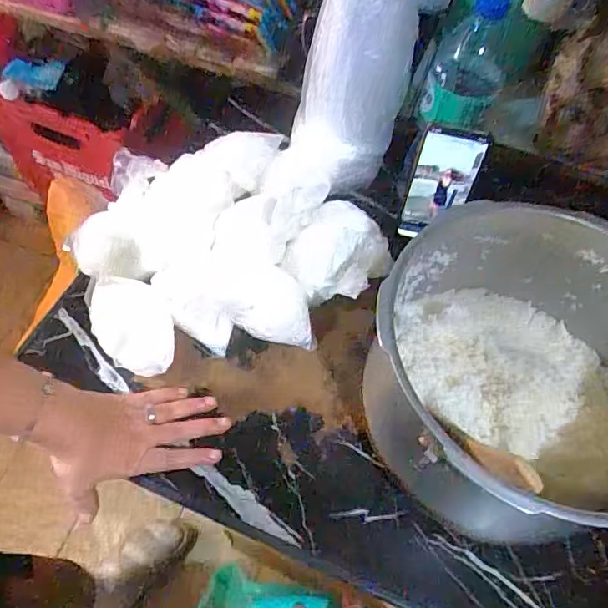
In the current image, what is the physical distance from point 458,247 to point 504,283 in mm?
94

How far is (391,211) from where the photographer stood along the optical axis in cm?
66.6

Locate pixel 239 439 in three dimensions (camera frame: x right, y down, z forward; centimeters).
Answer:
(-6.4, 13.4, 50.5)

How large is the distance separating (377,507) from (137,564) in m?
0.683

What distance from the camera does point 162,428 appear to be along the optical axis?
49.6 cm

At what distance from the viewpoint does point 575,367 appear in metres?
0.536

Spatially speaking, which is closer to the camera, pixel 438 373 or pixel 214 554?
pixel 438 373

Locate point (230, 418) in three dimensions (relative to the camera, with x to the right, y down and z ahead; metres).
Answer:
(-0.073, 0.115, 0.511)

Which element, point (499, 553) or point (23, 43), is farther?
point (23, 43)

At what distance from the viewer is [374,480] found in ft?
1.621

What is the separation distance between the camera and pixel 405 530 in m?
0.477

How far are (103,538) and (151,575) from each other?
11.6 cm

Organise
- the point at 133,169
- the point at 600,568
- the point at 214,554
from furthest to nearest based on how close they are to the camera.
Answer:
the point at 214,554 → the point at 133,169 → the point at 600,568

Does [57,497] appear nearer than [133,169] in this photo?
No

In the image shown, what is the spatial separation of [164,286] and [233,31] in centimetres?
35.8

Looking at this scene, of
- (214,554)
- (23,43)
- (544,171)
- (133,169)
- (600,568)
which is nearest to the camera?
(600,568)

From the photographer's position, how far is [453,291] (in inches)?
22.10

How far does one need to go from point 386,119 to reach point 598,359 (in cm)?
33.8

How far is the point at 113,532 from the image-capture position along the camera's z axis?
3.241 ft

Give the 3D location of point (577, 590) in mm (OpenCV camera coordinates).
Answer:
(245, 256, 456)

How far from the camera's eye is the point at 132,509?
1.009m

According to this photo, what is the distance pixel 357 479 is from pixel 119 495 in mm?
702

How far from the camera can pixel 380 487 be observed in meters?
0.490
